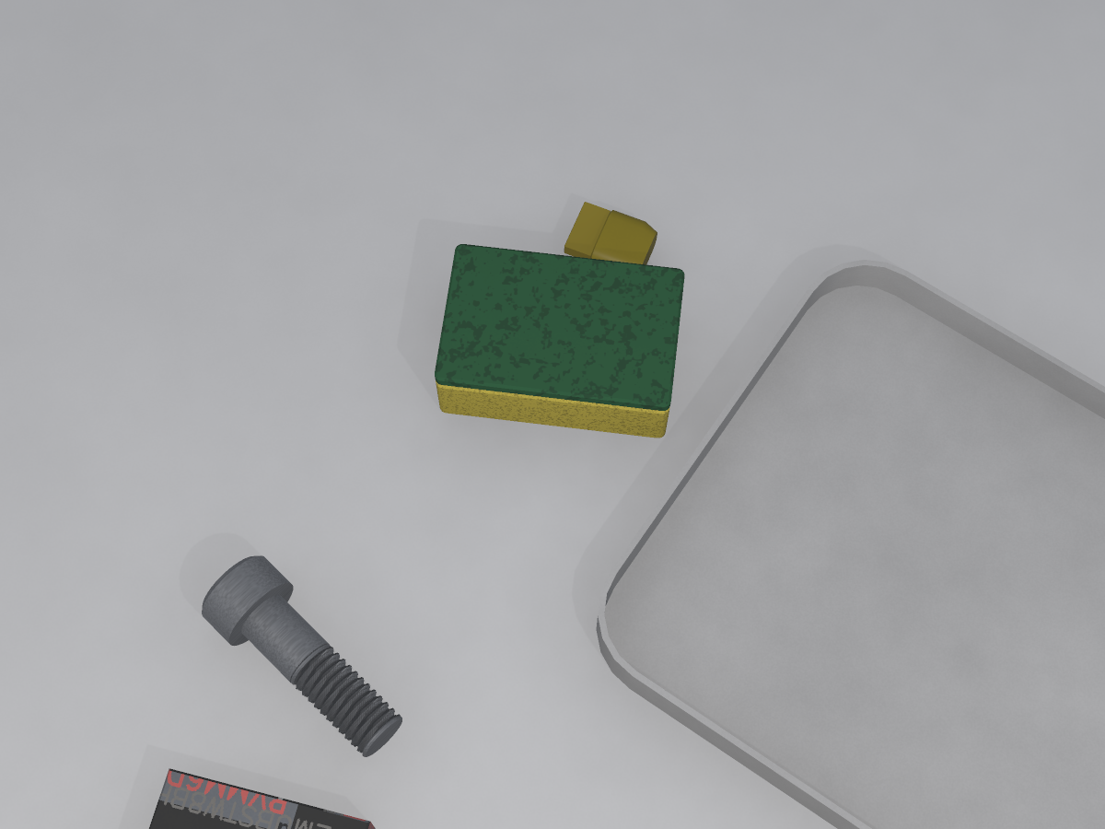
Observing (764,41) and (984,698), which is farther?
(764,41)

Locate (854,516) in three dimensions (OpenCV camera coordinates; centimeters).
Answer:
(11.5, 3.9, 63.5)

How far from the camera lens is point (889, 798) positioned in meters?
0.596

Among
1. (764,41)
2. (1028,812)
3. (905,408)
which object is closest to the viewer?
(1028,812)

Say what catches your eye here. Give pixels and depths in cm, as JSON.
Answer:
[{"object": "sponge", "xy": [559, 341], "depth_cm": 62.7}, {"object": "plug", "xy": [610, 236], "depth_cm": 66.6}]

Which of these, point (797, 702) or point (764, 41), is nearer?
point (797, 702)

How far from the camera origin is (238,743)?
0.606 m

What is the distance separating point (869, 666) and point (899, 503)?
65 millimetres

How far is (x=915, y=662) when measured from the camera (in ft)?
2.016

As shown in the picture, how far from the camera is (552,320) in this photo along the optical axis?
2.067ft

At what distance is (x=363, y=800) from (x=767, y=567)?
0.566ft

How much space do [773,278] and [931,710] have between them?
0.602ft

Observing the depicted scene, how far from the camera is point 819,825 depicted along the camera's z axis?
0.596m

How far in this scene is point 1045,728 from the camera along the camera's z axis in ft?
1.987

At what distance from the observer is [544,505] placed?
640 millimetres

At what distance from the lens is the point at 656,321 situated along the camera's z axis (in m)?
0.630

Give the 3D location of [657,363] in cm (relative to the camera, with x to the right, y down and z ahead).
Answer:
(3.9, -1.9, 62.3)

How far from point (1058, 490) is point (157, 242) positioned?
14.66 inches
